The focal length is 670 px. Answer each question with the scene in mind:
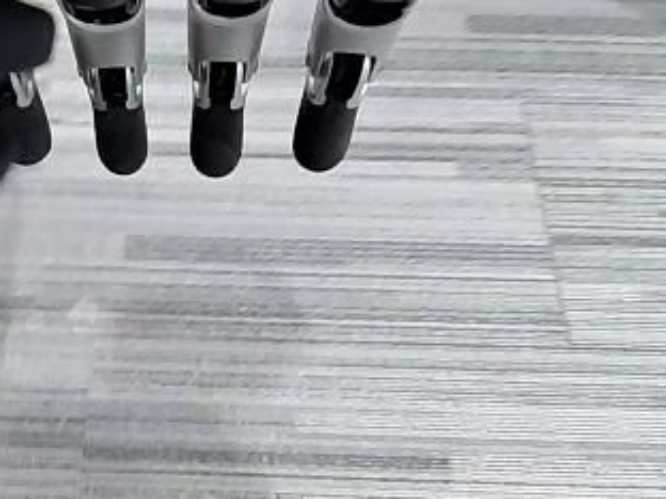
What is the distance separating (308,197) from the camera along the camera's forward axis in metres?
0.728

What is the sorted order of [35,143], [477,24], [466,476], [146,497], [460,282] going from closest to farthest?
[35,143] → [146,497] → [466,476] → [460,282] → [477,24]

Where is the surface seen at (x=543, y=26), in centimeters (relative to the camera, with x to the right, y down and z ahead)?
(23.3, -25.7, 90.0)

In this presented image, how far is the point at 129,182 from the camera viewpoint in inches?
27.01

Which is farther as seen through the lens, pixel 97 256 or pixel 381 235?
pixel 381 235

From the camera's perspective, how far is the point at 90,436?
0.568 metres

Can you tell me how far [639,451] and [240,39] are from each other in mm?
644

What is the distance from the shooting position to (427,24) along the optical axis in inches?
34.12

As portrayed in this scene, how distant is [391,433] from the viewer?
2.081 feet

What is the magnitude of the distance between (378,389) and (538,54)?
0.457 m

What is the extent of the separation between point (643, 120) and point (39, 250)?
0.672m

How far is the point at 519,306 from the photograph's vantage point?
28.48 inches

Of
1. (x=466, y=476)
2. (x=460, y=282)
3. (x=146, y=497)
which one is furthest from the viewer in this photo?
(x=460, y=282)

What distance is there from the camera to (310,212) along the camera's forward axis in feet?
2.362

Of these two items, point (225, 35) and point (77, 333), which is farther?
point (77, 333)

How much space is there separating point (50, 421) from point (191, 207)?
25.8 cm

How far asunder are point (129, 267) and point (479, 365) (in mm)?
346

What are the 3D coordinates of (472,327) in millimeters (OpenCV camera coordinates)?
(129, 76, 701)

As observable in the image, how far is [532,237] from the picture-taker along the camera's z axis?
30.07 inches

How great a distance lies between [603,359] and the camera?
2.354ft

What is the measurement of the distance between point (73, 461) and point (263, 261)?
0.879 feet

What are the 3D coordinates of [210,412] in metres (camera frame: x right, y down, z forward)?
(-0.109, 0.148, 0.602)

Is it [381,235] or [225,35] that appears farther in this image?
[381,235]
